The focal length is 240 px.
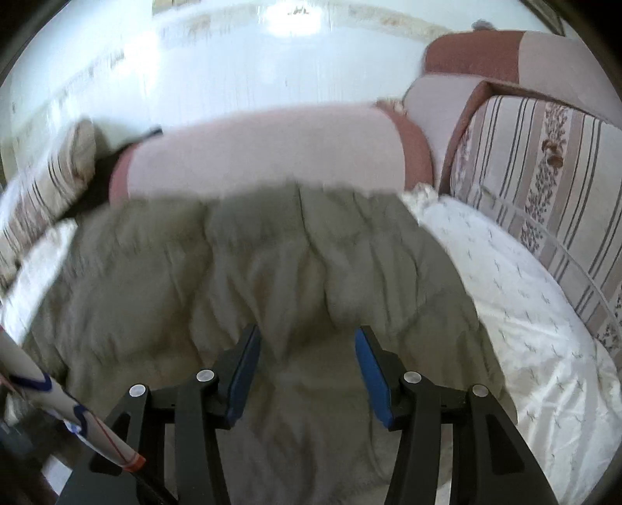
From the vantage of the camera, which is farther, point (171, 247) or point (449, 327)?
point (171, 247)

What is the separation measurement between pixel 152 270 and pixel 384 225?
0.219 meters

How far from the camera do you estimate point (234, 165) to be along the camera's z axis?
429 mm

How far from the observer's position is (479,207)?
0.413 meters

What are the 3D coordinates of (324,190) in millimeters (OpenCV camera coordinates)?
(17, -82, 242)

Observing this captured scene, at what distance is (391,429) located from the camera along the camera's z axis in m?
0.061

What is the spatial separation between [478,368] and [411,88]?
0.843 meters

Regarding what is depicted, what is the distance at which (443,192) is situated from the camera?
52.2 centimetres

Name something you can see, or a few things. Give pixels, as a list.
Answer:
- sheet (525, 319)
- striped cushion (544, 187)

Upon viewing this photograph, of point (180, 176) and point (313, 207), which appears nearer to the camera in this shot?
point (313, 207)

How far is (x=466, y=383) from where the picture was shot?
0.373ft

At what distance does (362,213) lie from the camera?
24.4 centimetres

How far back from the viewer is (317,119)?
17.68 inches

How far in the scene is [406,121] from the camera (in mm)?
494

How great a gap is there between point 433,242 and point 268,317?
170 mm

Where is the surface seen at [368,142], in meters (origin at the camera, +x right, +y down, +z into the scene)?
(0.132, -0.272, 0.456)

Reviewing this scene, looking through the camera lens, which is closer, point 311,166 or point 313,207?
point 313,207
